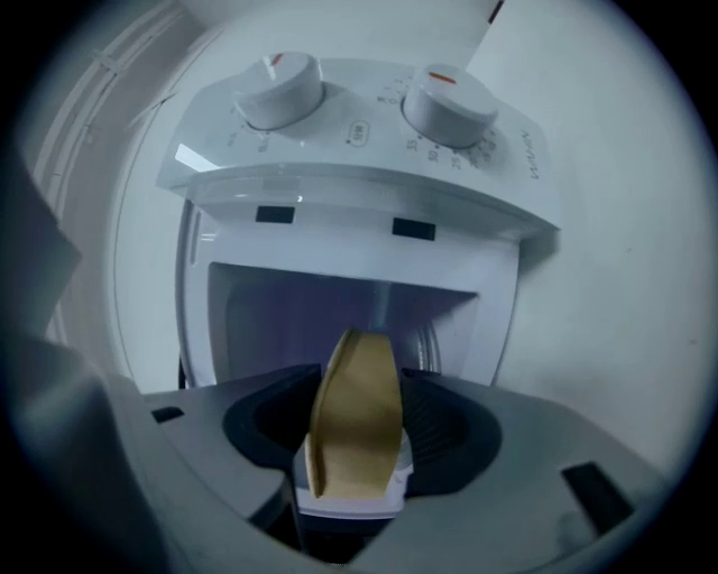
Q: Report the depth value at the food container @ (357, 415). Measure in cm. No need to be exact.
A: Roughly 7 cm.
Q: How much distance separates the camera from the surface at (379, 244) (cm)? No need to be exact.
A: Depth: 9 cm.
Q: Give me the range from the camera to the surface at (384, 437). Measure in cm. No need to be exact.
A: Close to 7 cm.
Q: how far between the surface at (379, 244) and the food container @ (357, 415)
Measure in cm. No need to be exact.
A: It comes to 9 cm.
